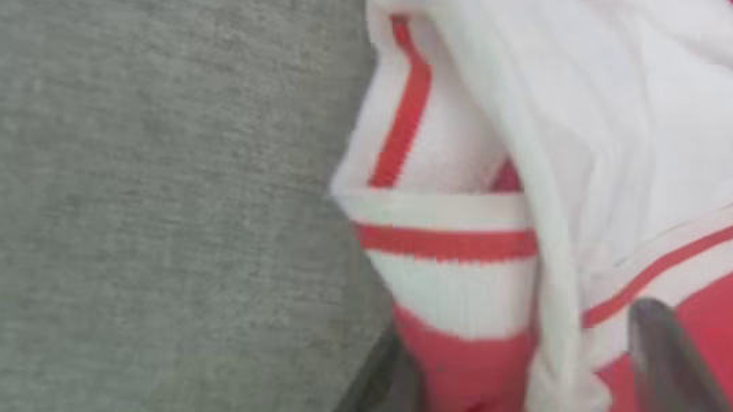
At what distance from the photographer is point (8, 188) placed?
0.418ft

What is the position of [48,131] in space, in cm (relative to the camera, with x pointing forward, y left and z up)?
(12.9, 5.0, 1.2)

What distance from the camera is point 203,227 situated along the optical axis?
133 mm

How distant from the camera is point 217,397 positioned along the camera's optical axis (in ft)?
0.43

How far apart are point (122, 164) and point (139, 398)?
0.133 feet

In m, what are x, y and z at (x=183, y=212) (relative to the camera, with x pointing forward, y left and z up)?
(0.132, 0.031, -0.001)

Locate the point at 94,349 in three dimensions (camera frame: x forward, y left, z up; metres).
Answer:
(0.128, 0.045, -0.025)

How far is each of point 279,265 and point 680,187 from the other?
0.09 metres

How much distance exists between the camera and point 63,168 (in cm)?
12.9

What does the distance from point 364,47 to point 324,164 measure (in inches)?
0.97

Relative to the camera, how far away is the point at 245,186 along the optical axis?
0.14 metres

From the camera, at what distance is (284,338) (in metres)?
0.14

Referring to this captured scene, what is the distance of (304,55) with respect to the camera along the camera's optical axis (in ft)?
0.45

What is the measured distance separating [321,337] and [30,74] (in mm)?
64

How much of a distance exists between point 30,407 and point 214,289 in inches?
1.33

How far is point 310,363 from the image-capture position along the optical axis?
0.444ft

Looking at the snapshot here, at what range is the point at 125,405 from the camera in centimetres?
12.9
